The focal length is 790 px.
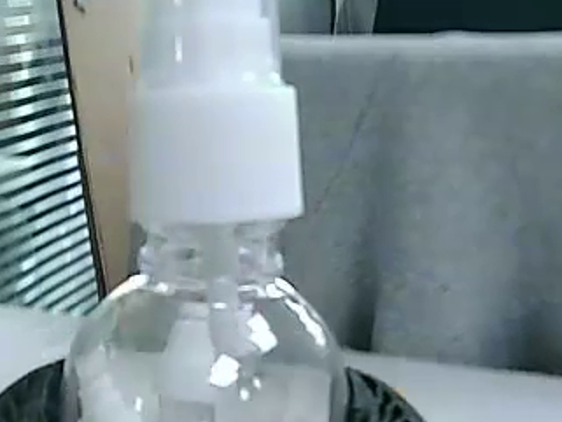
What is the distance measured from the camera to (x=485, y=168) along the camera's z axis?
436 mm

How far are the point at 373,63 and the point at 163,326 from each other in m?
0.363

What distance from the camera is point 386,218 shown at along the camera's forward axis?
46.9 cm

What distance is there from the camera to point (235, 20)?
9.3cm

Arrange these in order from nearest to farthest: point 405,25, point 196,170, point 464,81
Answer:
point 196,170 < point 464,81 < point 405,25

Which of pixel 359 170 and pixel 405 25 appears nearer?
pixel 359 170

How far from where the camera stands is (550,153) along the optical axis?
16.57 inches

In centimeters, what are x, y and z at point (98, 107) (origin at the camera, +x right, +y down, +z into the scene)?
(-23.6, -13.4, 102.5)

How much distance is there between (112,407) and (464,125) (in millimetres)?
354

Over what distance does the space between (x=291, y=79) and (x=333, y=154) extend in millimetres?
52

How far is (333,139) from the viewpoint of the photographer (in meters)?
0.474

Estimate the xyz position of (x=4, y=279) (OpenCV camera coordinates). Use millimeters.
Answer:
(-385, 94, 1074)

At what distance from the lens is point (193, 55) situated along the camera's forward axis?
9.3 centimetres

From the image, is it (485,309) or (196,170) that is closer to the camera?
(196,170)

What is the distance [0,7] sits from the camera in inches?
42.32

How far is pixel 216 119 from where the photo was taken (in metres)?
0.094

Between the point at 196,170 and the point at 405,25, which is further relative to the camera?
the point at 405,25

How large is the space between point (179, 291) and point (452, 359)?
0.404 m

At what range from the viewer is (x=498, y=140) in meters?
0.428

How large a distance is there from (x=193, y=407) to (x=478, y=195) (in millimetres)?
362

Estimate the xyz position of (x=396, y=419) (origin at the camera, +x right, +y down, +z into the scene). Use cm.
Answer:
(1.7, 3.0, 11.4)

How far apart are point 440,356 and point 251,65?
0.413 metres

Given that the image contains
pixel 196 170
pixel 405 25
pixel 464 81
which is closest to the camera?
pixel 196 170
